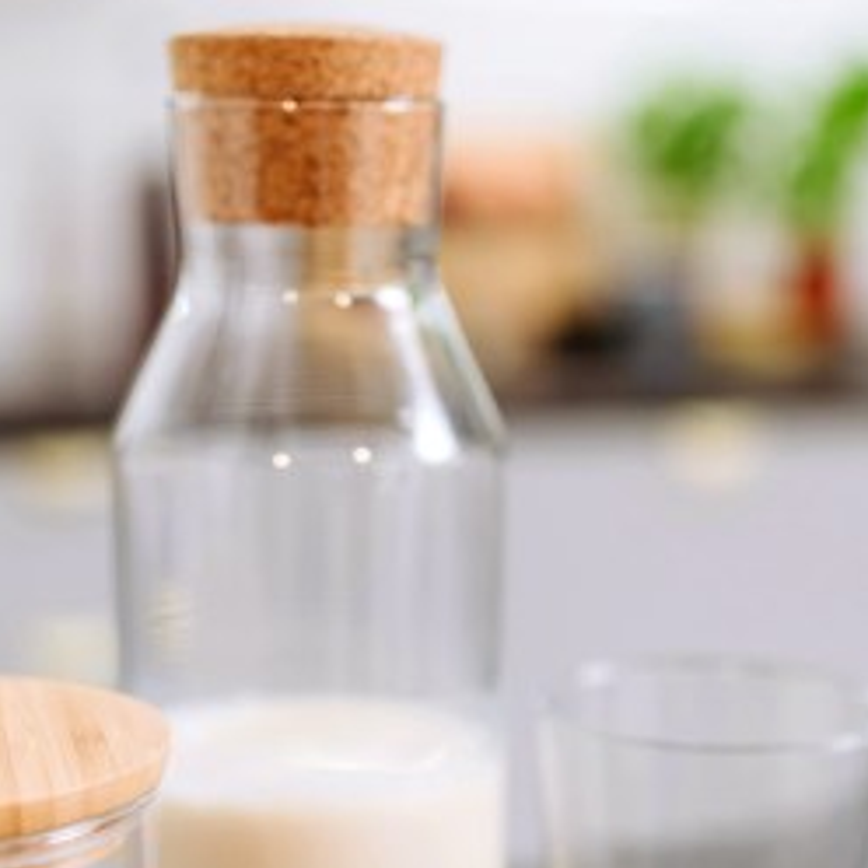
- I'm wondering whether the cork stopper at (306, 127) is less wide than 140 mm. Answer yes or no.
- yes
